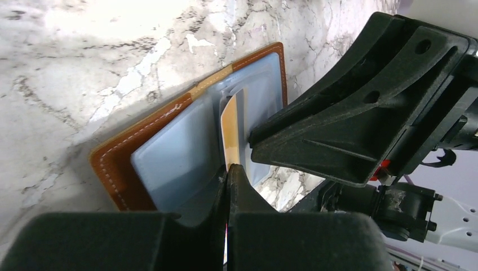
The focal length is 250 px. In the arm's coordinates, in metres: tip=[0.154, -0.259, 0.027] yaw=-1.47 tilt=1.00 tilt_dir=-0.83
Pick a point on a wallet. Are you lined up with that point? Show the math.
Wallet: at (156, 163)
Where the gripper would land if lowered vertically: (205, 159)
Offset right in the picture: about -0.042 m
Offset up in the picture: about 0.016 m
Picture right, in the arm's axes = (cos(yaw), sin(yaw)) = (cos(-1.47), sin(-1.47)) = (0.101, -0.995)
Picture up, in the arm's axes = (-sin(yaw), cos(yaw)) = (0.995, 0.101)
Move = offset right * picture right + offset up * picture up = -0.042 * (0.101, -0.995) + 0.016 * (0.995, 0.101) = (0.012, 0.043) m
Goal = tip + move = (0.154, -0.259) + (0.012, 0.043) = (0.166, -0.216) m
Length of the move = sqrt(0.012^2 + 0.043^2) = 0.045 m
Lined up (within 0.02 m)? 0.045 >= 0.02, so no
